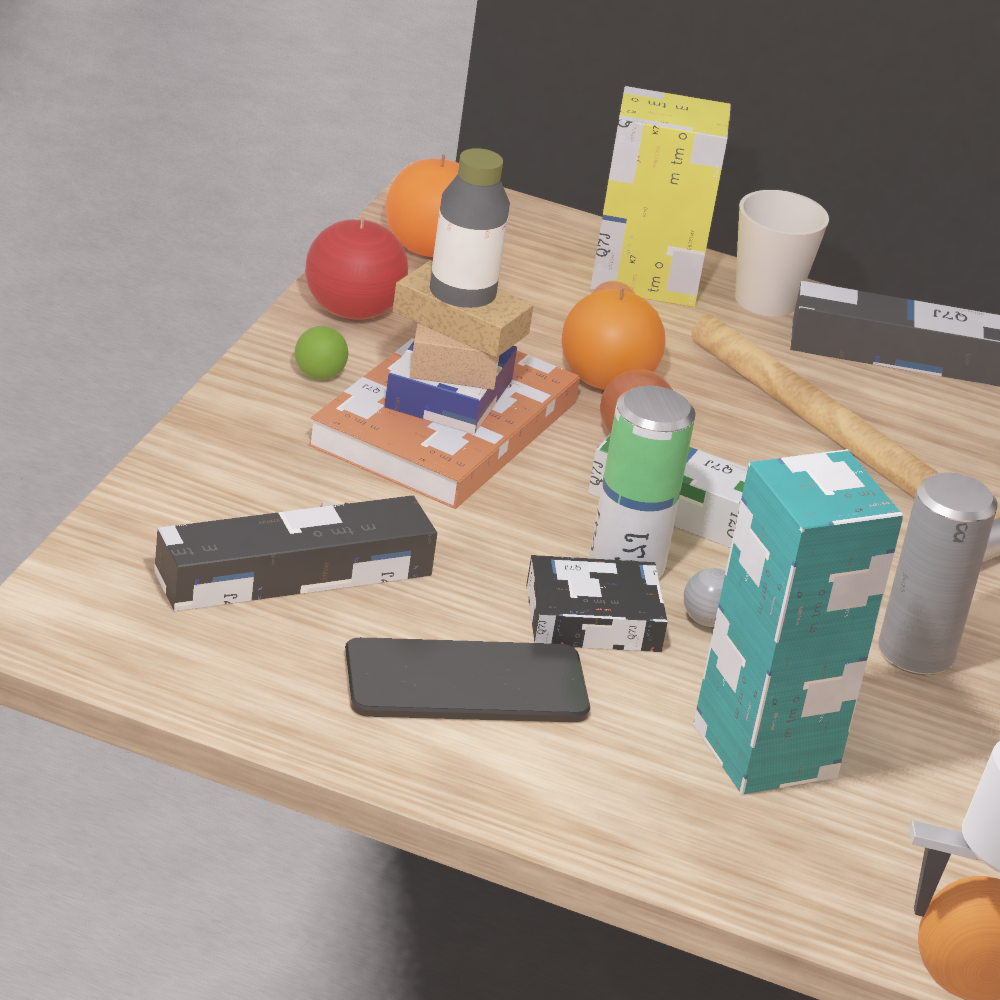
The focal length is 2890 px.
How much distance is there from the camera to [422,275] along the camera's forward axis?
81.33 inches

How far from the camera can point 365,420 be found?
6.758 feet

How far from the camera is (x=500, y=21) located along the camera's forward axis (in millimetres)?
2522

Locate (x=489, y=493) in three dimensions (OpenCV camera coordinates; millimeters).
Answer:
(-7, -5, 2047)

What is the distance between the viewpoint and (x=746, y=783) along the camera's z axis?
180.1cm

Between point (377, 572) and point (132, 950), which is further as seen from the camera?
point (132, 950)

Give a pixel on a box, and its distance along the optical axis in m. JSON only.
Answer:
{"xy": [294, 552], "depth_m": 1.897}

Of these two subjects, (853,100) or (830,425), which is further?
(853,100)

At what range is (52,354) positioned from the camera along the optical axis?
3.44 m

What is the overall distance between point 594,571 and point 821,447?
292 mm

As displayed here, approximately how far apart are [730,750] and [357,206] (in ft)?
6.98

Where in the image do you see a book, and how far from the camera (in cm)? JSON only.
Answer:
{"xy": [436, 446], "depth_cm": 204.4}

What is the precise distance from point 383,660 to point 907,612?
0.35m

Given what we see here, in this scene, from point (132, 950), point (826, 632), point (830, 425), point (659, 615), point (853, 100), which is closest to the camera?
point (826, 632)

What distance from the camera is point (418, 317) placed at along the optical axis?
6.749 feet

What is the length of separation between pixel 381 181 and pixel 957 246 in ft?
5.10

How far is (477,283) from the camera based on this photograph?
6.650 ft

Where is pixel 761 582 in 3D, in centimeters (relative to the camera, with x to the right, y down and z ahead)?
(15.8, 5.0, 174.7)

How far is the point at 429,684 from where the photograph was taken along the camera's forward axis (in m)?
1.84
